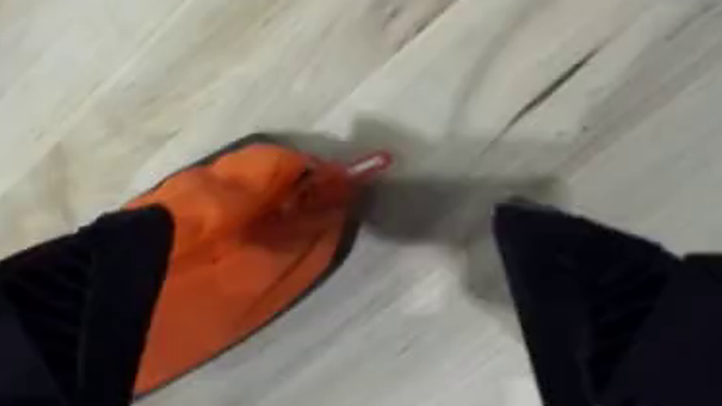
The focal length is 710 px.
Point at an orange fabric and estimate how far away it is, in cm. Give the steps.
Location: (257, 205)
Edge pixels: (176, 174), (266, 323)
Span in the image = √((266 - 176)² + (323 - 174)²) = 174 px
Real span ≈ 8.1 cm
Distance = focal length × real span / span in the image = 710 × 8.1 / 174 = 33.1 cm
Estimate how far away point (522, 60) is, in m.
0.310
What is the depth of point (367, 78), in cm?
33.5
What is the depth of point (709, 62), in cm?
28.4
